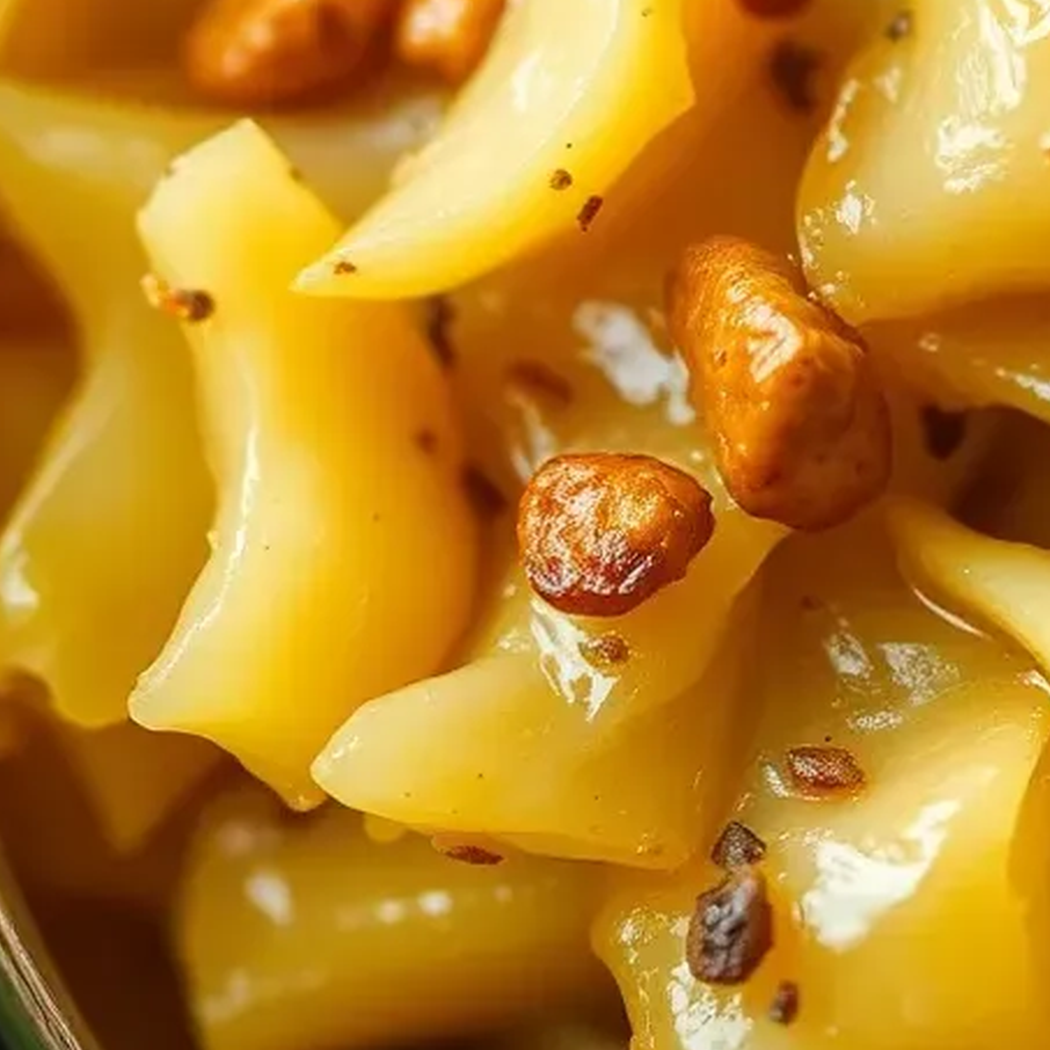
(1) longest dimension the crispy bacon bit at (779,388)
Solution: Around 1.1 cm, longest side.
